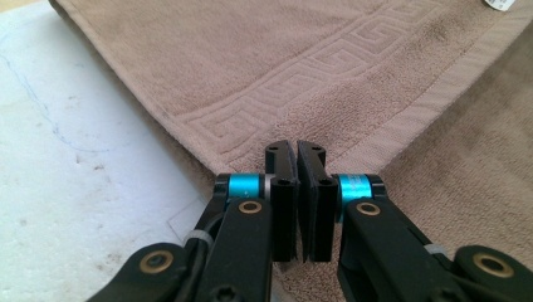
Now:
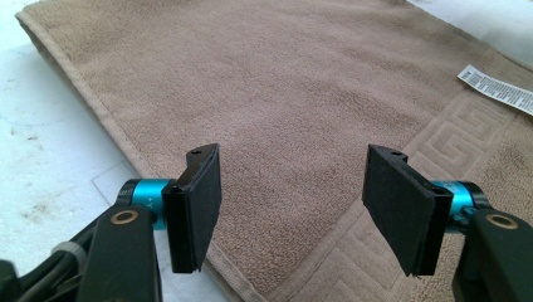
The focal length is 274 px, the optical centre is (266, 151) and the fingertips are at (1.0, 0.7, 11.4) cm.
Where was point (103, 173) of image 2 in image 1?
[179, 212]
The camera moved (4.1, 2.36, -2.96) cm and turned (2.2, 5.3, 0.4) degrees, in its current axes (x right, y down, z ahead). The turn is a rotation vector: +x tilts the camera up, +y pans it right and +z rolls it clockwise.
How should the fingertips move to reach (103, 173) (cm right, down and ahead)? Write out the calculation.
Match in image 1: (179, 212)
Lens distortion: small
Corrected for the turn = (179, 212) rotated by (-2.2, -5.3, -0.4) degrees = (150, 226)
Shift in y = 226 - 173 = 53 px
Pixels from centre = 226 - 151 = 75 px
Depth = (focal length × move down - pixels from centre × move ahead) / shift = (274 × 2.36 - 75 × (-2.96)) / 53 = (646.64 - (-222)) / 53 = 868.64 / 53 = 16.4 cm
Right of the camera = (x - centre x) × depth / focal length = (103 - 266) × 16.4 / 274 = -9.8 cm
Down from the camera = (y - centre y) × depth / focal length = (173 - 151) × 16.4 / 274 = 1.3 cm
Offset = (right, down, depth) - fingertips = (-9.8, 1.3, 16.4) - (1.0, 0.7, 11.4) = (-10.8, 0.6, 5.0) cm
Between the fingers? no
